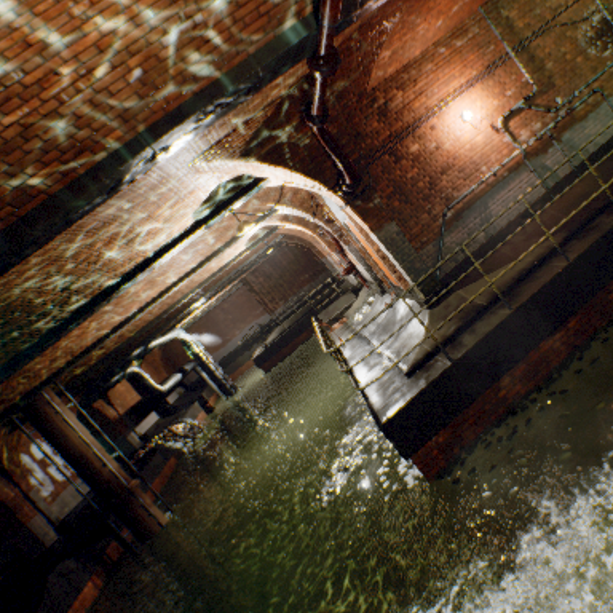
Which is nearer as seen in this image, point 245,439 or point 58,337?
point 58,337

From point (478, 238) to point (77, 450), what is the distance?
45.8 ft

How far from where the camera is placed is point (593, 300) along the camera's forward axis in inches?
303

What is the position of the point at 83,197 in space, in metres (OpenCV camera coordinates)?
(-1.97, -1.02, 4.97)

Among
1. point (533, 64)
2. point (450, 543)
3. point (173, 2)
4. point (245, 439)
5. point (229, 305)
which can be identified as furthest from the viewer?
point (229, 305)

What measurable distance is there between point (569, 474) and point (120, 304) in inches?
435

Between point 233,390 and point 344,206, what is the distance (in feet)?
89.6

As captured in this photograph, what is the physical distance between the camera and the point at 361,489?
759 inches

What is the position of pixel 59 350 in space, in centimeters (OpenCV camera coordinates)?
(-598, 102, 1398)

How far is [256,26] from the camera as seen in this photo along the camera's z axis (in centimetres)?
451

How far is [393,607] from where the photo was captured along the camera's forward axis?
12650 mm

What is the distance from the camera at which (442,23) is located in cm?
910

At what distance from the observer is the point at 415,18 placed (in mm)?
8291

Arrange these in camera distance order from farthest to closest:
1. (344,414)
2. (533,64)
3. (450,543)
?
1. (344,414)
2. (450,543)
3. (533,64)

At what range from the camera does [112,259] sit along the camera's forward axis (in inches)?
358

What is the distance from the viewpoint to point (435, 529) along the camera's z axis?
43.1ft

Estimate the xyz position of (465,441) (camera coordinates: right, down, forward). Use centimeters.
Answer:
(252, 209, 783)

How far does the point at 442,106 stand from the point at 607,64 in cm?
376

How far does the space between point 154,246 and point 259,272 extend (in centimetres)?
2514

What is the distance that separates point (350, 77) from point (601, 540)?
8.66 metres

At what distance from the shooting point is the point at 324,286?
114 feet

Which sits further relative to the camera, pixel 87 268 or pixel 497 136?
pixel 497 136
